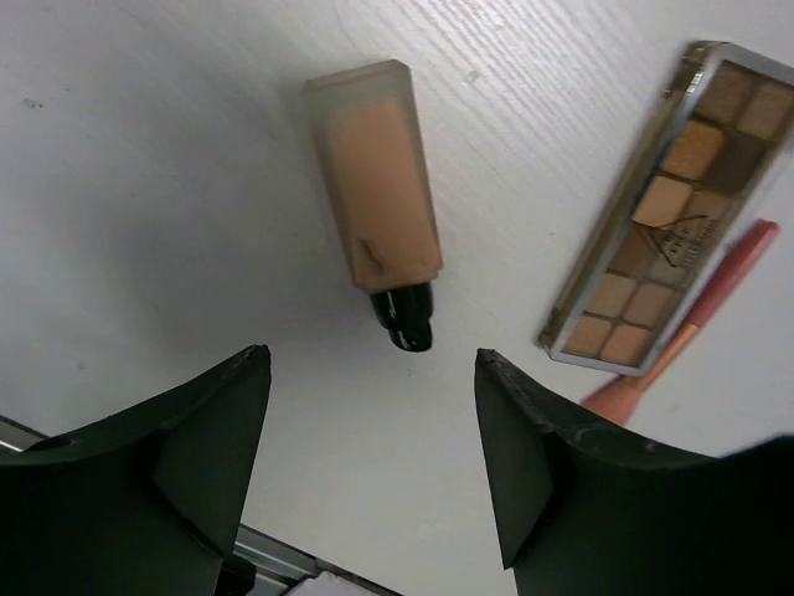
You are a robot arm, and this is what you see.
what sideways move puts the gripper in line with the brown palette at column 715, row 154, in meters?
0.127 meters to the right

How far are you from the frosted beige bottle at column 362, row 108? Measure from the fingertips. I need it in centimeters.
7.4 centimeters

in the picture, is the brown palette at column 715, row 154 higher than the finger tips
yes

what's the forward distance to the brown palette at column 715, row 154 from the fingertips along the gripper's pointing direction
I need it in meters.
0.076 meters

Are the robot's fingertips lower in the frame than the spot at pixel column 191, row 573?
no

